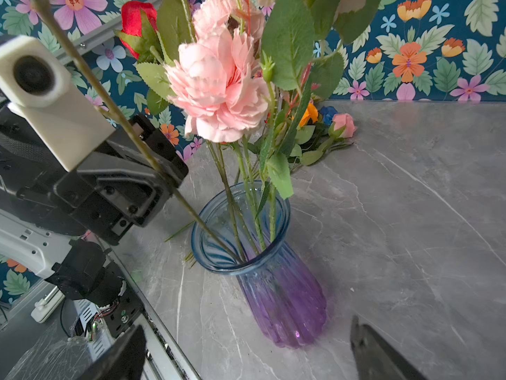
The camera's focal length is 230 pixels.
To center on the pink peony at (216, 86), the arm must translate left.
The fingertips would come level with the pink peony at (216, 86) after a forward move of 9.5 centimeters.
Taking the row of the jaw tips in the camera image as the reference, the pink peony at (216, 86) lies above it.
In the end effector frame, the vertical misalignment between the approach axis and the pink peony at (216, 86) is 8.2 centimeters up.
